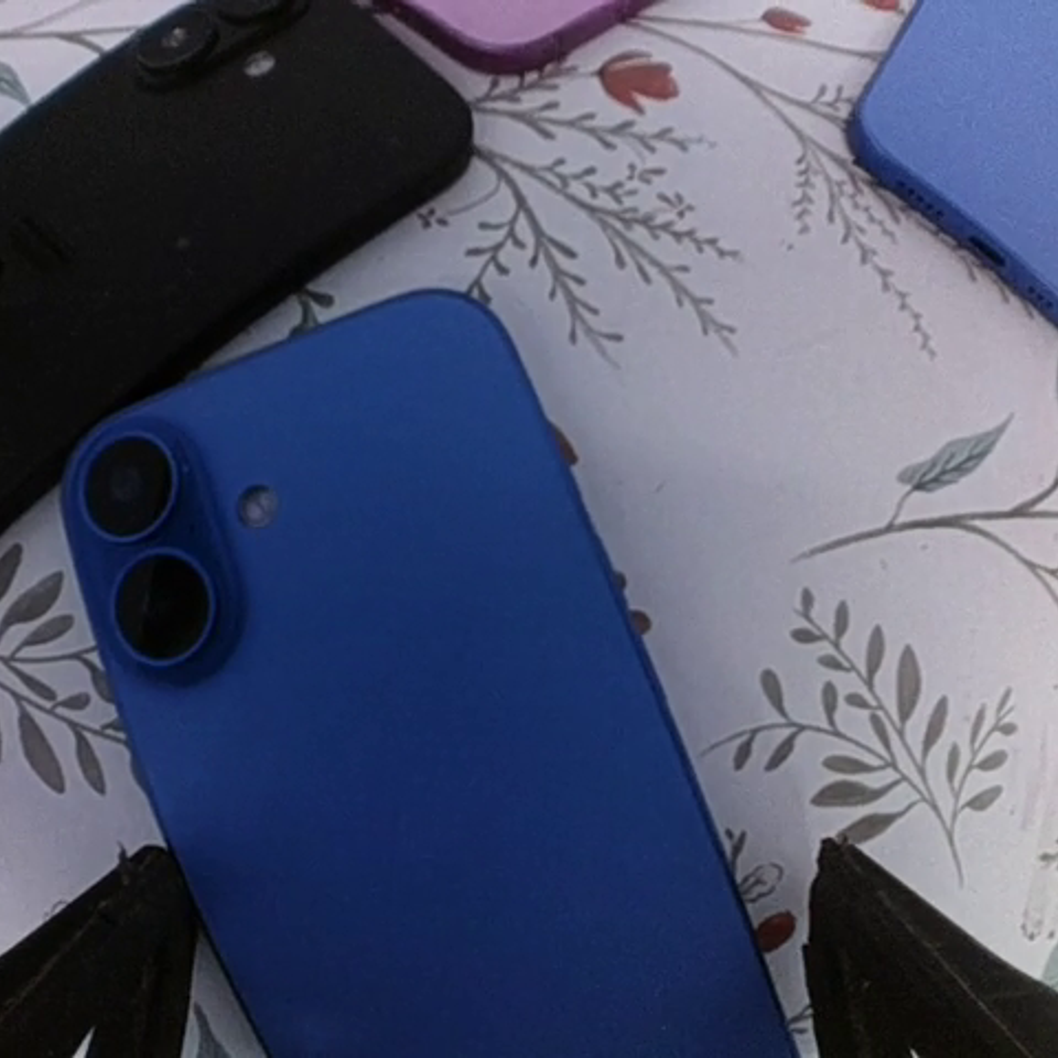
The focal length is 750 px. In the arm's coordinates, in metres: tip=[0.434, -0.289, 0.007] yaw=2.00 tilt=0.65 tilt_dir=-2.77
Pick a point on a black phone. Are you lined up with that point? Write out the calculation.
Black phone: pixel (250, 137)
Where the gripper would land, going straight down: (498, 898)
Error right in the picture ≈ -0.041 m
Error up in the picture ≈ 0.117 m
Picture right, in the arm's axes = (cos(yaw), sin(yaw)) = (cos(2.00), sin(2.00)) = (-0.416, 0.909)
Picture up, in the arm's axes = (-sin(yaw), cos(yaw)) = (-0.909, -0.416)
Move = error right · picture right + error up · picture up = -0.041 · (-0.416, 0.909) + 0.117 · (-0.909, -0.416) = (-0.089, -0.086) m
Target = tip + move = (0.434, -0.289) + (-0.089, -0.086) = (0.345, -0.375) m
Distance to move = √((-0.089)² + (-0.086)²) = 0.124 m
Lined up (within 0.02 m)? 0.124 ≥ 0.02, so no
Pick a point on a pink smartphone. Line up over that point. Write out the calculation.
Pink smartphone: pixel (490, 34)
Where the gripper would land, going straight down: (498, 898)
Error right in the picture ≈ -0.002 m
Error up in the picture ≈ 0.140 m
Picture right, in the arm's axes = (cos(yaw), sin(yaw)) = (cos(2.00), sin(2.00)) = (-0.416, 0.909)
Picture up, in the arm's axes = (-sin(yaw), cos(yaw)) = (-0.909, -0.416)
Move = error right · picture right + error up · picture up = -0.002 · (-0.416, 0.909) + 0.140 · (-0.909, -0.416) = (-0.126, -0.060) m
Target = tip + move = (0.434, -0.289) + (-0.126, -0.060) = (0.308, -0.349) m
Distance to move = √((-0.126)² + (-0.060)²) = 0.140 m
Lined up to begin with (within 0.02 m)? 0.140 ≥ 0.02, so no
